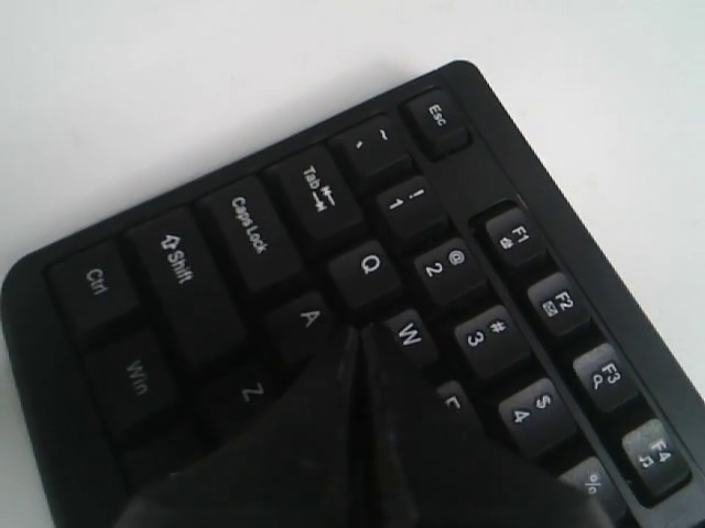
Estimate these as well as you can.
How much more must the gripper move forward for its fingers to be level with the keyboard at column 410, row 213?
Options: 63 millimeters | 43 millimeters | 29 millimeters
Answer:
29 millimeters
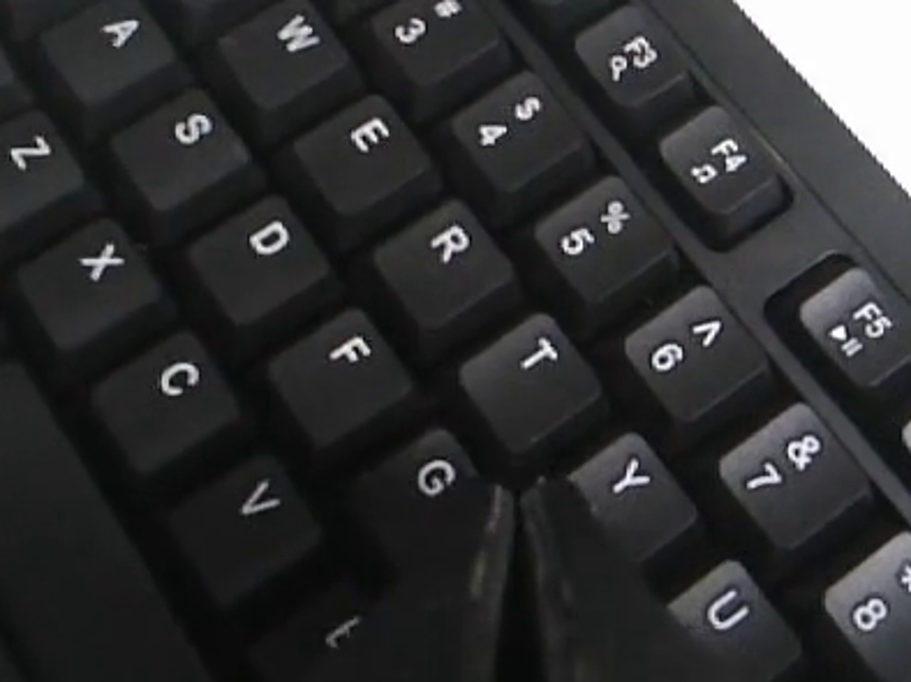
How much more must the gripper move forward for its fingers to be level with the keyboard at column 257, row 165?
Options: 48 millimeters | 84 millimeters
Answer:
48 millimeters
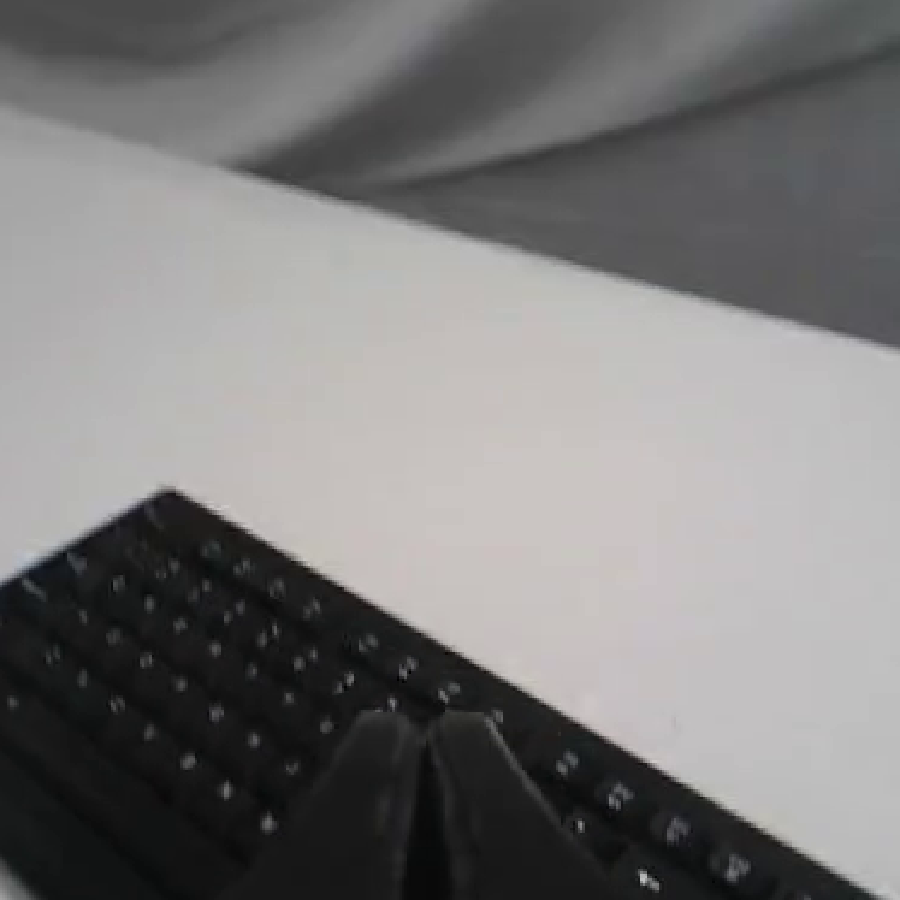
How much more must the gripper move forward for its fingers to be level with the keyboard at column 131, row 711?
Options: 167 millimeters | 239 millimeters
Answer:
239 millimeters
